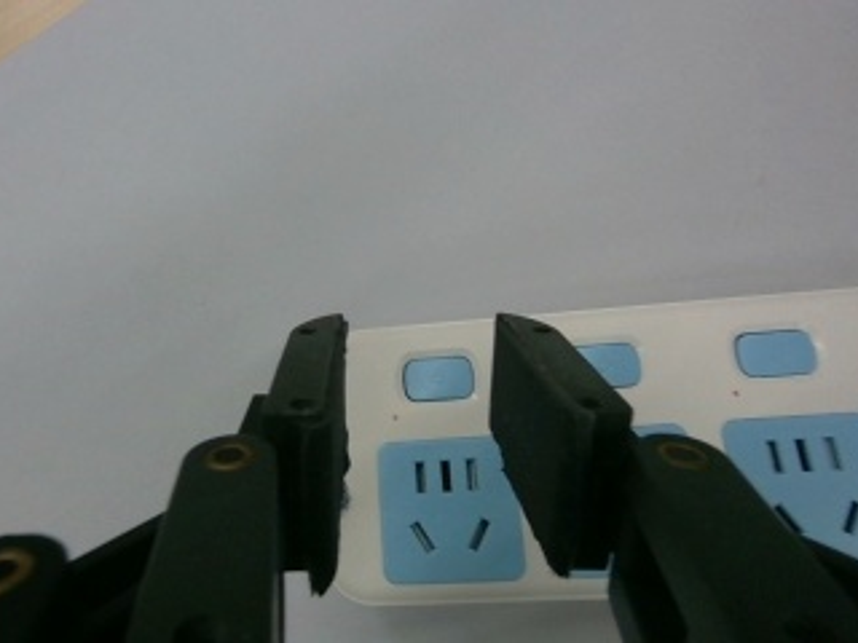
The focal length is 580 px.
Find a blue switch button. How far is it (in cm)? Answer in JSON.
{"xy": [612, 357], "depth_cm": 15.0}
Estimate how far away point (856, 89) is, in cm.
19.7
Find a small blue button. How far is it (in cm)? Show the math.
Position in the image: (773, 352)
Edges: (738, 353), (816, 353)
Span in pixels = 816 - 738 = 78 px
True span ≈ 1.9 cm
Distance from the camera = focal length * true span / span in pixels = 580 * 1.9 / 78 = 14.1 cm
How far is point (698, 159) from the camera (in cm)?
19.6
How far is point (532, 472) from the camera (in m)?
0.086
